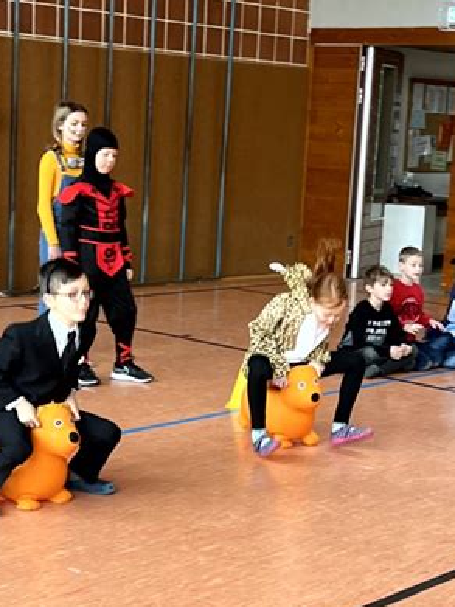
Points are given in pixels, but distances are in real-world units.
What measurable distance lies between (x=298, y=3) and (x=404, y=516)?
26.1 feet

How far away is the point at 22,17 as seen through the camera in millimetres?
9066

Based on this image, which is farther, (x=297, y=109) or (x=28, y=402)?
(x=297, y=109)

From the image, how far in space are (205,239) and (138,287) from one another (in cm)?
100

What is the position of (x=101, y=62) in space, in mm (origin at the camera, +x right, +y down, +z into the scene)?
(-974, -1862, 9679)

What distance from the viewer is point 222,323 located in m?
8.45

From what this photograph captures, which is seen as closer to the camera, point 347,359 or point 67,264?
point 67,264

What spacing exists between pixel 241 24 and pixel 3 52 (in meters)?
2.60

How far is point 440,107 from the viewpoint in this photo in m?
13.3

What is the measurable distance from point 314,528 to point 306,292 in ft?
4.07

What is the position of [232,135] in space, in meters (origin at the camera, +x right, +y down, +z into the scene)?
(0.04, -1.47, 10.92)

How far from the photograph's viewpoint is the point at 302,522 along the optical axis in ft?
13.5

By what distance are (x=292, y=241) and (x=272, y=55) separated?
5.71 ft

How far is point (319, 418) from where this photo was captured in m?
5.65

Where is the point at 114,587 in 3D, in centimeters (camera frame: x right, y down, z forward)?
(-32, 79, 342)

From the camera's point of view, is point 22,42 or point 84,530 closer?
point 84,530

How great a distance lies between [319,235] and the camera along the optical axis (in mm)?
11621

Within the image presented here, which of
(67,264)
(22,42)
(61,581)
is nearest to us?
(61,581)

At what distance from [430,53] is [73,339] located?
31.3 ft

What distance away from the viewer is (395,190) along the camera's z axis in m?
12.4

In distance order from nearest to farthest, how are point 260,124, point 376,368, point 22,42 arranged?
point 376,368 < point 22,42 < point 260,124

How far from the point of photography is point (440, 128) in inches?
525

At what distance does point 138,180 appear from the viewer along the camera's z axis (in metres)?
10.1
